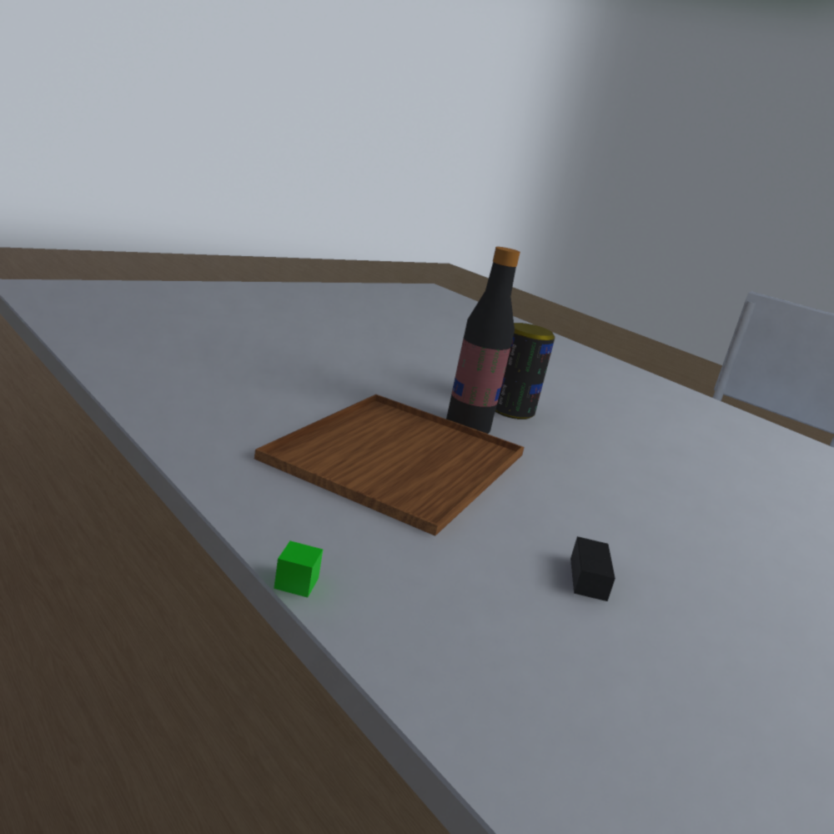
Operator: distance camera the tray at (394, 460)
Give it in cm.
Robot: That's 80.2 centimeters.
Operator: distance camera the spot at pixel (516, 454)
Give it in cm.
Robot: That's 86.2 centimeters.
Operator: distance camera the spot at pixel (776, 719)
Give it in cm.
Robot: That's 52.4 centimeters.
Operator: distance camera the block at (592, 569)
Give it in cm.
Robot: That's 62.2 centimeters.
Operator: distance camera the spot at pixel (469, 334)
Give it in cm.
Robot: That's 88.6 centimeters.
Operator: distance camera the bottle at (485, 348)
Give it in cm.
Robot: That's 87.9 centimeters.
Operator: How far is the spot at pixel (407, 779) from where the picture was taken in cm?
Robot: Around 44.8 centimeters.
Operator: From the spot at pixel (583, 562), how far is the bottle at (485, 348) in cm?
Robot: It comes to 33.1 centimeters.
